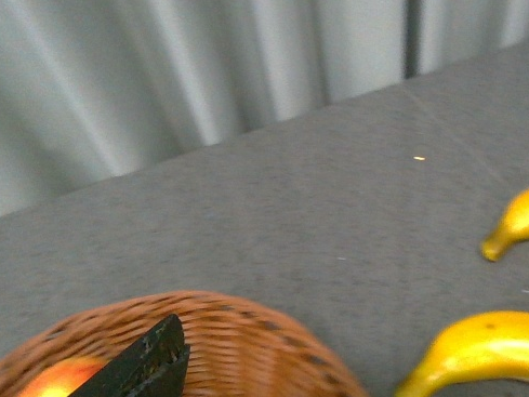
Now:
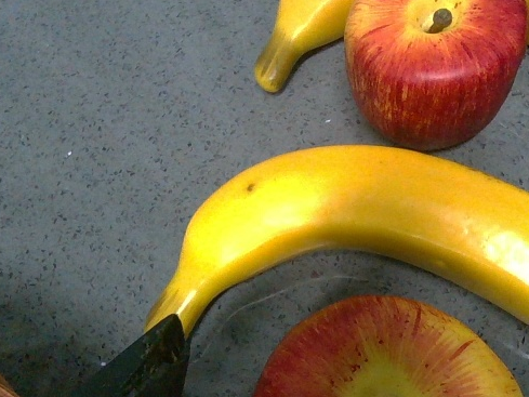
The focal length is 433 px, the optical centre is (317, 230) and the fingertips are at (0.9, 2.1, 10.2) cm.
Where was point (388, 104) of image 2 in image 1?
out of view
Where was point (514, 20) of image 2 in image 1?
out of view
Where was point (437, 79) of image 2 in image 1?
out of view
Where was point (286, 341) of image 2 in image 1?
out of view
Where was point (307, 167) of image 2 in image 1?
out of view
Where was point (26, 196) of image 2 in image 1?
[312, 277]
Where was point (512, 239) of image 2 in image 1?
out of view
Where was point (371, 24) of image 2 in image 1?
out of view
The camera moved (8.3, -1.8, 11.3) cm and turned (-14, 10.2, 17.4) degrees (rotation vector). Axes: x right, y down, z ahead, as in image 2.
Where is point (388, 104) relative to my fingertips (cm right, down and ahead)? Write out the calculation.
Same point in image 1: out of view, so can't triangulate
Depth by eye ≈ 16.0 cm
Right of the camera = (x − centre x) × depth ÷ focal length = (388 − 317) × 16.0 ÷ 433 = 2.6 cm
Down from the camera = (y − centre y) × depth ÷ focal length = (104 − 230) × 16.0 ÷ 433 = -4.7 cm
Offset = (right, down, depth) − fingertips = (2.6, -4.7, 16.0) − (0.9, 2.1, 10.2) = (1.7, -6.8, 5.8) cm
Between the fingers? no
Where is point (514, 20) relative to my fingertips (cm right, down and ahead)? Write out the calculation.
Same point in image 1: out of view, so can't triangulate
Depth by eye ≈ 14.6 cm
Right of the camera = (x − centre x) × depth ÷ focal length = (514 − 317) × 14.6 ÷ 433 = 6.6 cm
Down from the camera = (y − centre y) × depth ÷ focal length = (20 − 230) × 14.6 ÷ 433 = -7.1 cm
Offset = (right, down, depth) − fingertips = (6.6, -7.1, 14.6) − (0.9, 2.1, 10.2) = (5.7, -9.2, 4.4) cm
Between the fingers? no
